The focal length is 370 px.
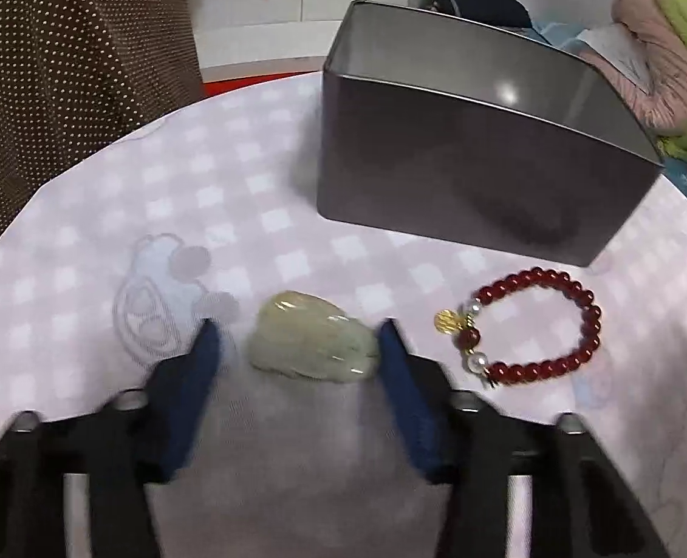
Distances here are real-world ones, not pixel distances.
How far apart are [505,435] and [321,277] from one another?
9.1 centimetres

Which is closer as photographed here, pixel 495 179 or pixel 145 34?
pixel 495 179

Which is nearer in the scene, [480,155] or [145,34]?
[480,155]

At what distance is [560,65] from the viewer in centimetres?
15.4

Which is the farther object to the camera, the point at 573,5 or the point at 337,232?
the point at 573,5

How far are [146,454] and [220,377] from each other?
0.054 m

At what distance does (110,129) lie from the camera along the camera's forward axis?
1.316 feet

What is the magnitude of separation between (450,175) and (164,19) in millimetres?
680

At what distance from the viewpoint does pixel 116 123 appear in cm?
39.9

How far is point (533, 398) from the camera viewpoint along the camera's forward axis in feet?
0.402

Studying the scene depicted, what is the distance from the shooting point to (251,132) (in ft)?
0.600

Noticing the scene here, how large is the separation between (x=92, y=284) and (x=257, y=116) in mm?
127

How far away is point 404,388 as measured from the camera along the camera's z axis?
3.73 inches

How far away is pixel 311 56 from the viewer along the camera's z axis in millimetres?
851

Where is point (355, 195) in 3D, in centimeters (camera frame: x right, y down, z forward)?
(0.5, -3.2, 14.3)

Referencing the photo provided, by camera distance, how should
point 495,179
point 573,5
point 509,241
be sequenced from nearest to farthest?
point 495,179 → point 509,241 → point 573,5

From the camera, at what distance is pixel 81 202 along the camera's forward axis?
14.7cm

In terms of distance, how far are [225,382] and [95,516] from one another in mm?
74

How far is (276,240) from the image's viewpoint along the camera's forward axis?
148 mm

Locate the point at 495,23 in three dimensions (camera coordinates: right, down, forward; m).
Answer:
(0.497, -0.752, 0.873)

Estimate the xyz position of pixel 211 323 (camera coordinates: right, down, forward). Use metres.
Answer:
(-0.041, 0.015, 0.112)

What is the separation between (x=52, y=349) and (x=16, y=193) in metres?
0.598

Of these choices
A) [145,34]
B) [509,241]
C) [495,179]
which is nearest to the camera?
[495,179]
